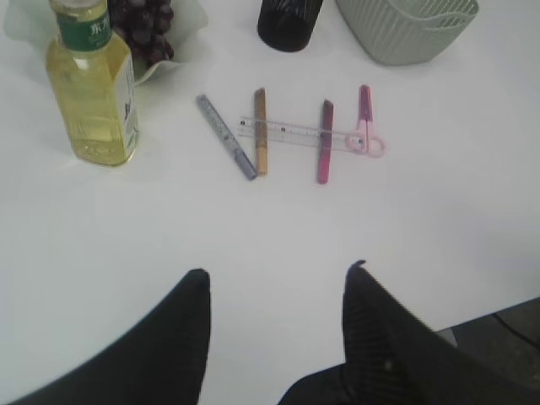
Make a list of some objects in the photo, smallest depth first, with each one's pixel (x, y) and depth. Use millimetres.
- yellow liquid bottle: [89, 68], 338 mm
- purple grape bunch: [143, 24], 459 mm
- white bowl: [31, 22], 469 mm
- gray pen: [204, 105], 509 mm
- clear plastic ruler: [278, 132], 521 mm
- dark pink pen: [326, 136], 528 mm
- brown pen: [260, 96], 534 mm
- pink scissors: [366, 142], 544 mm
- black cup: [284, 25], 567 mm
- gray plastic basket: [392, 32], 577 mm

